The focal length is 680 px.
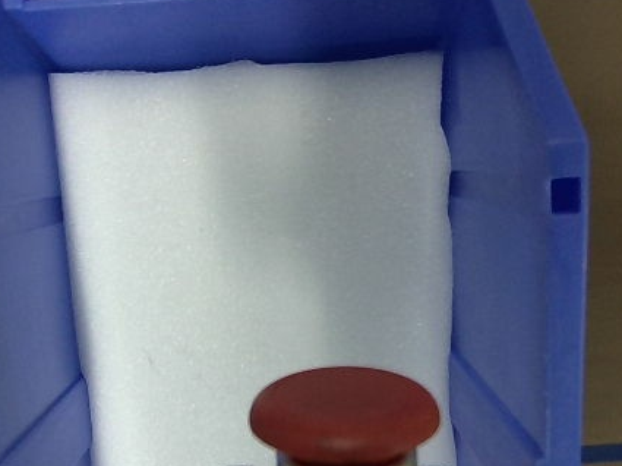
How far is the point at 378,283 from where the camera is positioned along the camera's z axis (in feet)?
0.998

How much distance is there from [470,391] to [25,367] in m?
0.174

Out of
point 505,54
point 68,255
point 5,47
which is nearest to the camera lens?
point 505,54

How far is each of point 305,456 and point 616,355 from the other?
0.262 meters

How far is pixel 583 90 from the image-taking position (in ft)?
1.082

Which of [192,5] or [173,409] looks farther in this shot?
[173,409]

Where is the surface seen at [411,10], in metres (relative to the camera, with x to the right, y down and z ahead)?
(0.040, -0.087, 0.273)

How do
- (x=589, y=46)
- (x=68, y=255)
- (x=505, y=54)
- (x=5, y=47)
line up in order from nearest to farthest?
(x=505, y=54), (x=5, y=47), (x=68, y=255), (x=589, y=46)

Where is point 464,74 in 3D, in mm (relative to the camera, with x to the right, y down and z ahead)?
(60, -62, 269)

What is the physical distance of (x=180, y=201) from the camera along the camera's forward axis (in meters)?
0.298

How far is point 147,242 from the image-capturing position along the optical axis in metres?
0.300

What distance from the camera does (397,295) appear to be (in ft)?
1.001

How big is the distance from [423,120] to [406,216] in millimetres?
42

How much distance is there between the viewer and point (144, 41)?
27.7 cm

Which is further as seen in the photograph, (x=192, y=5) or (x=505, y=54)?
(x=192, y=5)

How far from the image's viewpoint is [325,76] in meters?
0.295

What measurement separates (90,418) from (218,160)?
5.23 inches

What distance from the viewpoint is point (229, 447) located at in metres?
0.311

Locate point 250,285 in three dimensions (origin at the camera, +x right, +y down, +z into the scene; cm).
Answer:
(-2.7, 2.3, 30.2)

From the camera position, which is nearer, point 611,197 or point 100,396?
point 100,396

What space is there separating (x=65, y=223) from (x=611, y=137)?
10.18 inches

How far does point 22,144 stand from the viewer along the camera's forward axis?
0.262 m

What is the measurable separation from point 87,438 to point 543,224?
0.220 metres
